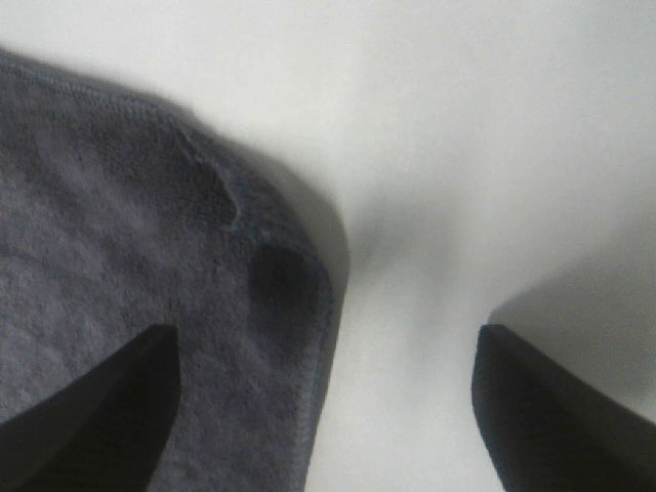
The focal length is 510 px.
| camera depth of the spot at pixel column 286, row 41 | 13.5 centimeters |
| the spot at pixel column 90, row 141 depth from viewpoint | 16.4 centimeters |
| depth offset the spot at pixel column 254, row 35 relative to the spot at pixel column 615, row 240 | 2.2 centimeters |
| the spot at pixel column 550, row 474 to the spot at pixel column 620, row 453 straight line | 2.1 centimeters |
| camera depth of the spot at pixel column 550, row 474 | 8.8 centimeters |
